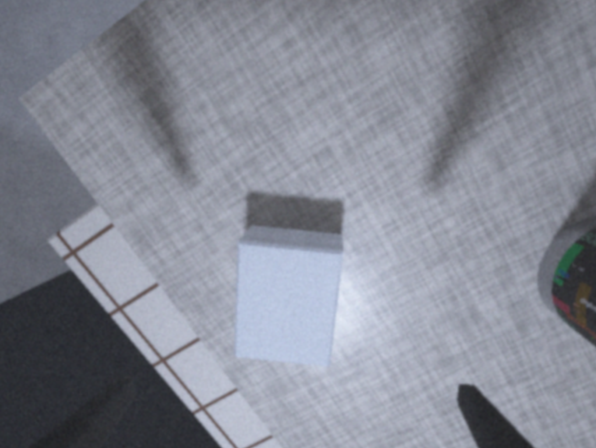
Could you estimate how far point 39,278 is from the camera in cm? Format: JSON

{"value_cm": 110.5}

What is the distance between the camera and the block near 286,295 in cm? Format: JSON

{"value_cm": 18.4}

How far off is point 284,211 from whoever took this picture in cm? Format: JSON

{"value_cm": 21.3}

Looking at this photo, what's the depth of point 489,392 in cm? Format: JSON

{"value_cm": 22.4}

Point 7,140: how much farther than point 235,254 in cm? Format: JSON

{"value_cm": 80.6}

